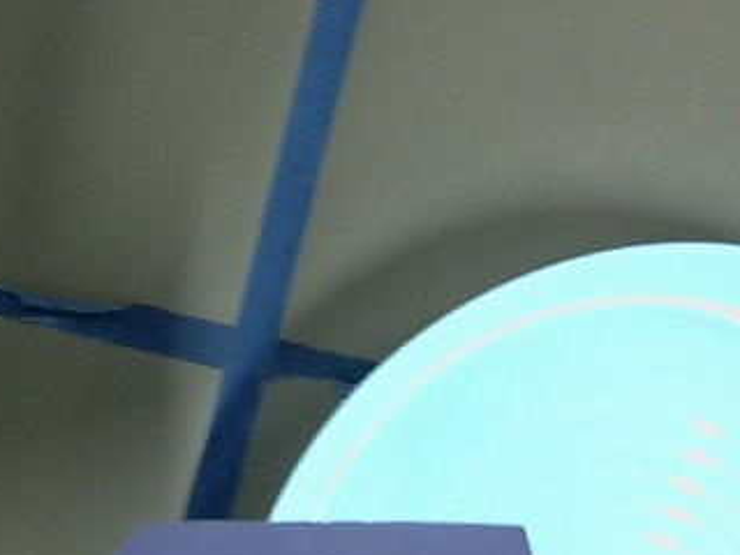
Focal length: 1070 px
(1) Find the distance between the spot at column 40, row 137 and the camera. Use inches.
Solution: 9.1 inches
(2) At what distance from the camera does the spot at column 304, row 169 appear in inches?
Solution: 9.6 inches
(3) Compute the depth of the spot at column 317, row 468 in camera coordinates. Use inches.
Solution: 9.6 inches
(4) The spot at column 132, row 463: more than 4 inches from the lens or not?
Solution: yes
